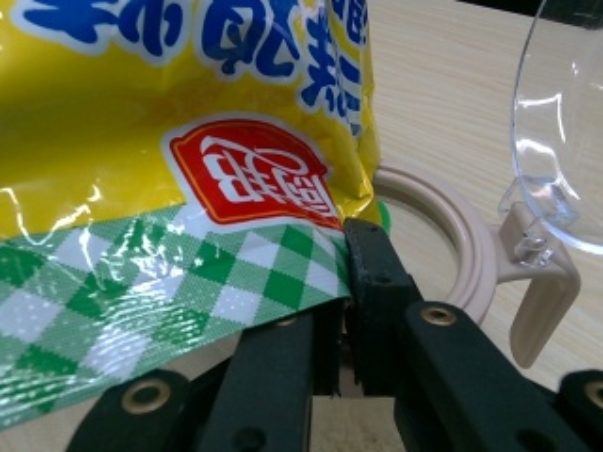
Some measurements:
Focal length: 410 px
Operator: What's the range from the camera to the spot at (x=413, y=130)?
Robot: about 31.7 centimeters
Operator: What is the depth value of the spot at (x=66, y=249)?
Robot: about 6.2 centimeters
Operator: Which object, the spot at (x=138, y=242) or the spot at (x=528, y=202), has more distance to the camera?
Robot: the spot at (x=528, y=202)
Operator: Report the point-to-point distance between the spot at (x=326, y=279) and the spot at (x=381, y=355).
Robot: about 1.7 centimeters
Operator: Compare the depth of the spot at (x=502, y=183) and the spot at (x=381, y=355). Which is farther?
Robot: the spot at (x=502, y=183)
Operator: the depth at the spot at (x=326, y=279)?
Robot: about 7.7 centimeters
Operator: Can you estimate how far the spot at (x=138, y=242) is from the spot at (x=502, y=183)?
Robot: about 26.1 centimeters
